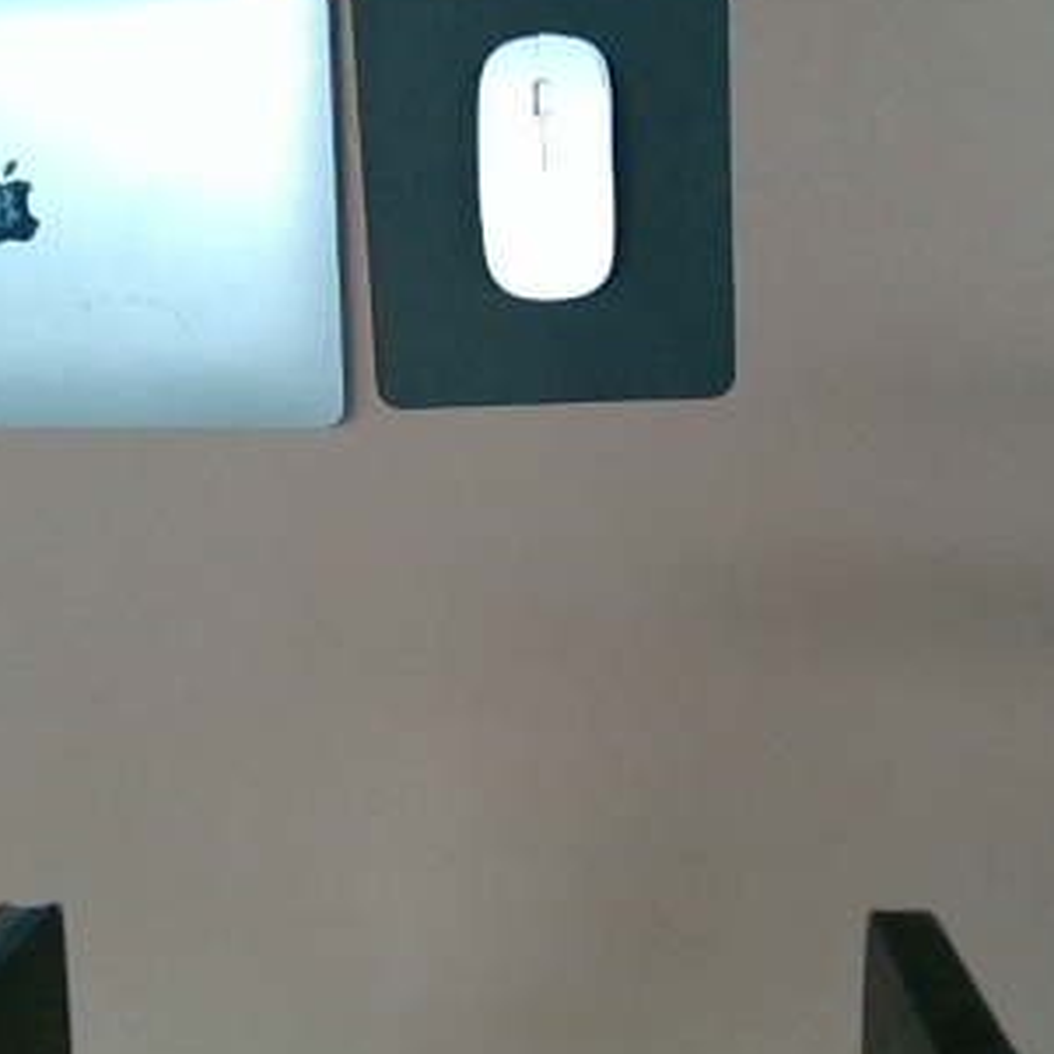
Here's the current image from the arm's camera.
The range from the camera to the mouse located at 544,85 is 0.57 m.
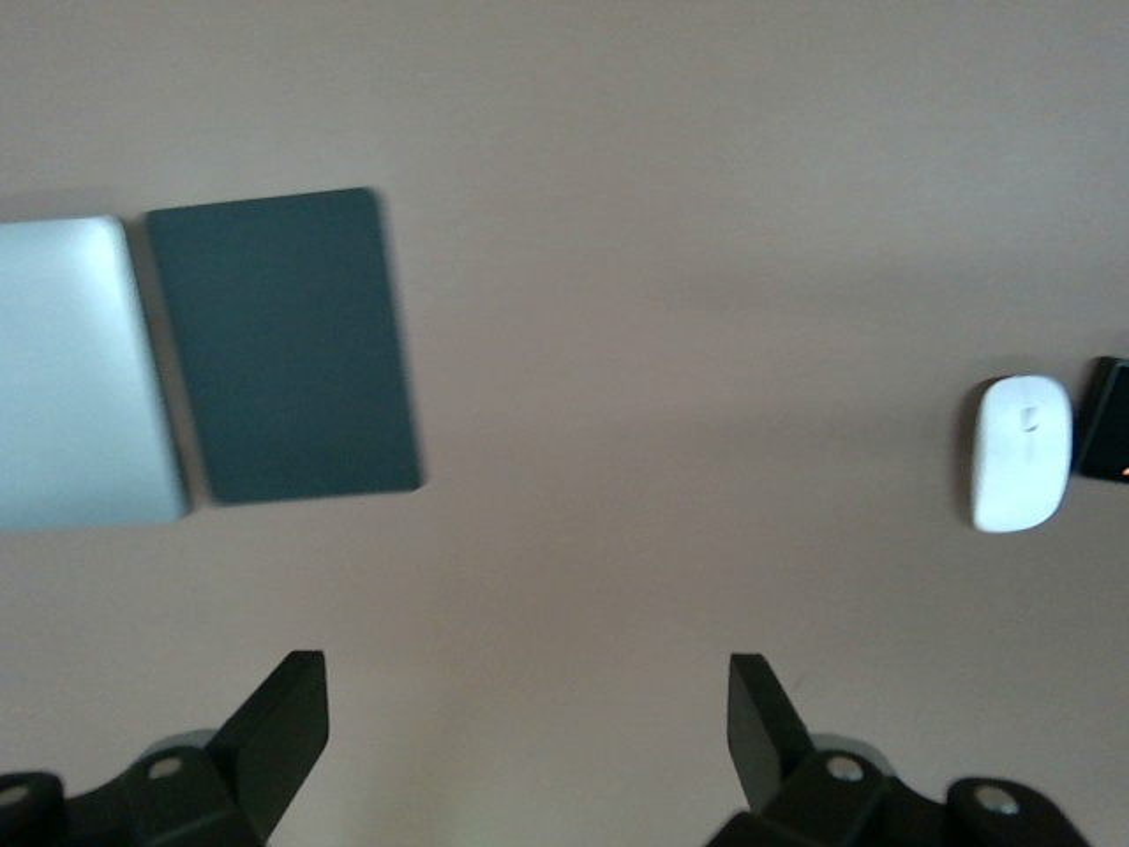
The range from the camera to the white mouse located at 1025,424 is 0.45 m.
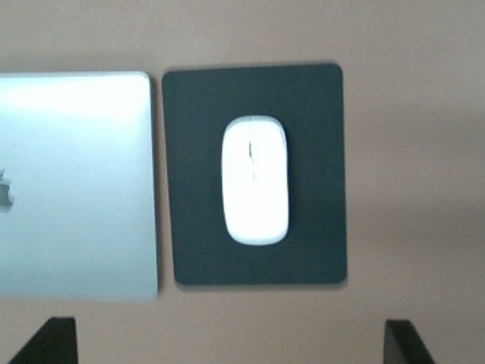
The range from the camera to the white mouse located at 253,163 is 0.46 m.
